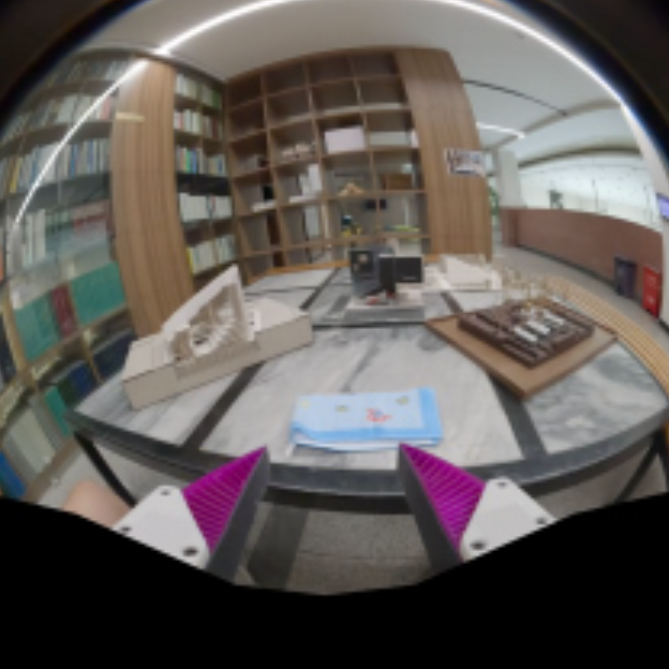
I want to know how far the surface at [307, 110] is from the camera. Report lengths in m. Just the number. 2.797
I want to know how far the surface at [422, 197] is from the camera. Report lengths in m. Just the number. 2.862
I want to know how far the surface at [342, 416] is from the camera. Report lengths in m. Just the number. 0.471
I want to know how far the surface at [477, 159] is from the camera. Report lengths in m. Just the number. 2.269
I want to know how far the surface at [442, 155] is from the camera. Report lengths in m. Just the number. 2.369
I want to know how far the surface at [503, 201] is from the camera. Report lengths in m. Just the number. 5.694
